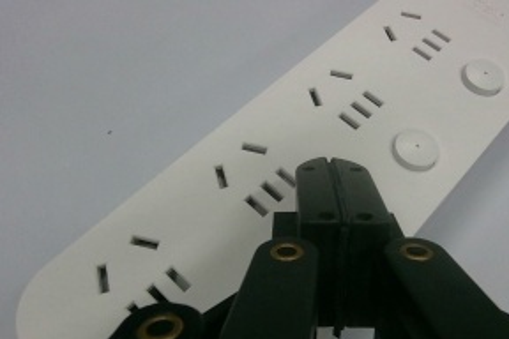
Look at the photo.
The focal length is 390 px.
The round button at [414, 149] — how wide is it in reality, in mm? 15
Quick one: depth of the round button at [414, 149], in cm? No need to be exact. 12
